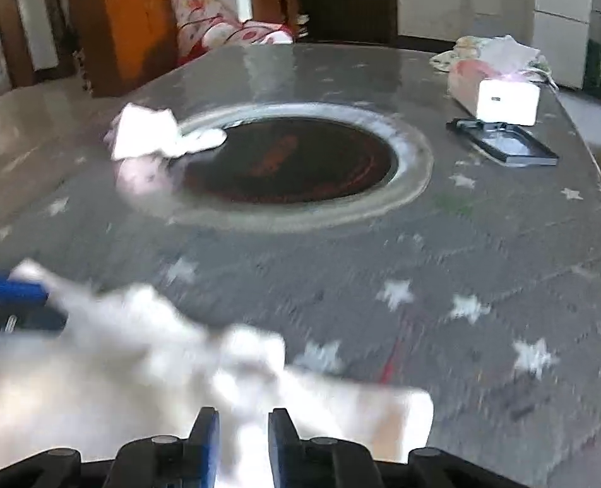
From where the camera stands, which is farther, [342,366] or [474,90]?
[474,90]

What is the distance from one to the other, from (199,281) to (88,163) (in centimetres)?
27.1

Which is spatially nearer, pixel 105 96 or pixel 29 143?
pixel 29 143

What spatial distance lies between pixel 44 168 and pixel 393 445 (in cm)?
49.1

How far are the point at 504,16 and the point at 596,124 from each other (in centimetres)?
141.4

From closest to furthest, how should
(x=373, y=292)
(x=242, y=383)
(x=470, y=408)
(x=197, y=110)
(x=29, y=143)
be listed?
(x=242, y=383), (x=470, y=408), (x=373, y=292), (x=197, y=110), (x=29, y=143)

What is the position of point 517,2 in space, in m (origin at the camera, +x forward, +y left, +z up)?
(3.346, -1.907, 2.118)

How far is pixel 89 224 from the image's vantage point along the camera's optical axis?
36.7 centimetres

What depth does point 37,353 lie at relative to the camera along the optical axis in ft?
0.702

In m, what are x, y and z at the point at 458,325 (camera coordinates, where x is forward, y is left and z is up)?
(0.259, -0.093, -0.045)

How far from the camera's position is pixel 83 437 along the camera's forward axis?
0.526 ft

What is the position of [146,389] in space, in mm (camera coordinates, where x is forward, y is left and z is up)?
(180, 63, -60)

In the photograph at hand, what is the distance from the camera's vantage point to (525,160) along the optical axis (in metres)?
0.436

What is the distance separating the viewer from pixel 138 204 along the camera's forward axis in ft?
1.277

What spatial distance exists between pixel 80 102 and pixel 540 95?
3368 millimetres

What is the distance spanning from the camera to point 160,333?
0.230 m

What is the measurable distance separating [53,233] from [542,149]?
1.652ft

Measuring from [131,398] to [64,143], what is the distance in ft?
1.570

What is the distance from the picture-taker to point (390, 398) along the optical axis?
18.9 centimetres

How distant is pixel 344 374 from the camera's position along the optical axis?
231mm

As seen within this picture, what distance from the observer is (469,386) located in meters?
0.223

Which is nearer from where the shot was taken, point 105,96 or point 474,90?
point 474,90

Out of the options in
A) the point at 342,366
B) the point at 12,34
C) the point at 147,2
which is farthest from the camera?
the point at 12,34
